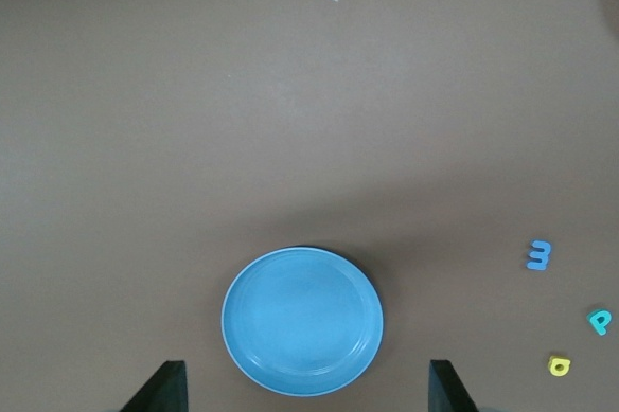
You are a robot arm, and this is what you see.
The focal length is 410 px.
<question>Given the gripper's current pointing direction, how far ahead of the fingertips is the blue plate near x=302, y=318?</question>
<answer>Approximately 34.9 centimeters.</answer>
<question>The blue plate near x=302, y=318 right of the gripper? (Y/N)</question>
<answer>N</answer>
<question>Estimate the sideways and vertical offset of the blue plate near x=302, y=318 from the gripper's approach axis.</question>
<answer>Left 3.1 centimeters, down 10.1 centimeters.</answer>
